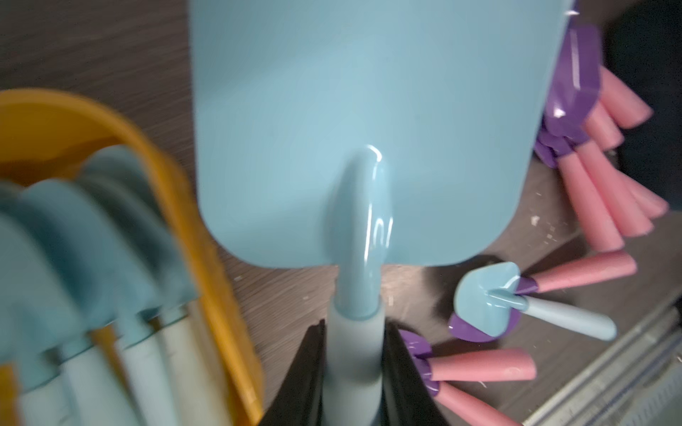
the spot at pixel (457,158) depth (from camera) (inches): 2.4
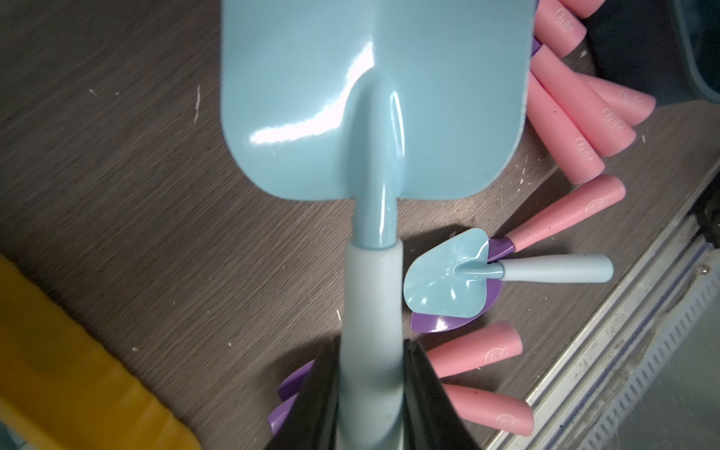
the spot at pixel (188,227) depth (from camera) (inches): 6.7
